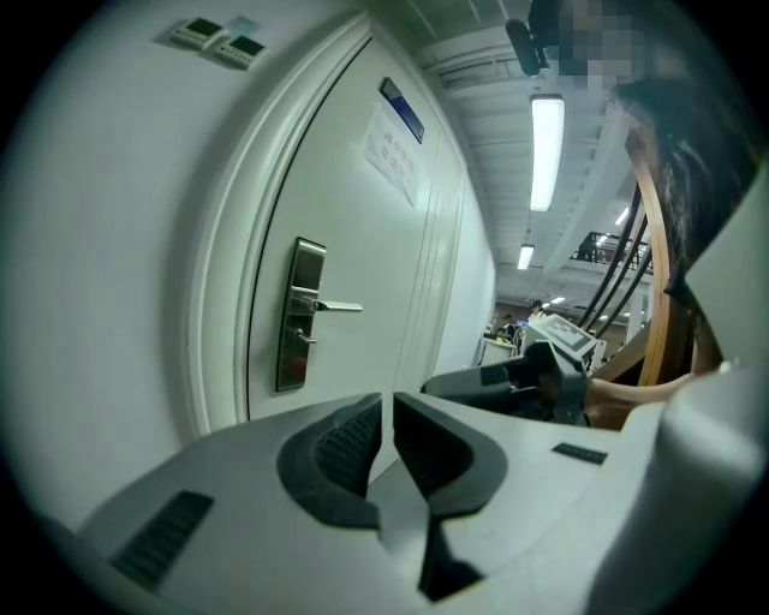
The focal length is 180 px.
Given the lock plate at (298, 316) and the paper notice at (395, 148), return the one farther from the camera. The paper notice.
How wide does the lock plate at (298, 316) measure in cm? 6.1 centimetres.
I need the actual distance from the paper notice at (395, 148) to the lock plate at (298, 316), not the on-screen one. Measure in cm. 59.1 centimetres.
